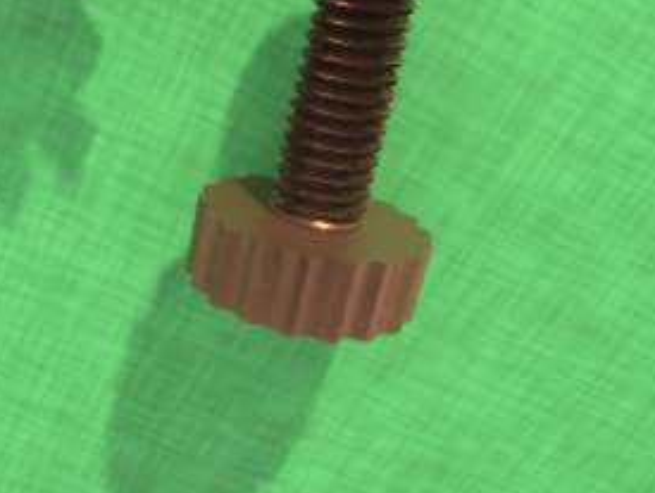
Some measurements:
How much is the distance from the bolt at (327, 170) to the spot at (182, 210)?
approx. 38 millimetres
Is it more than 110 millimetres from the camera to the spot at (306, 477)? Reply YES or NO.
YES
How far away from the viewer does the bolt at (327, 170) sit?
approx. 143 millimetres
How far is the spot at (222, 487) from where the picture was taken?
approx. 194 millimetres
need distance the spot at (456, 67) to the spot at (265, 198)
approx. 41 millimetres
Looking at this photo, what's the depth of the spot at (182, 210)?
approx. 170 millimetres
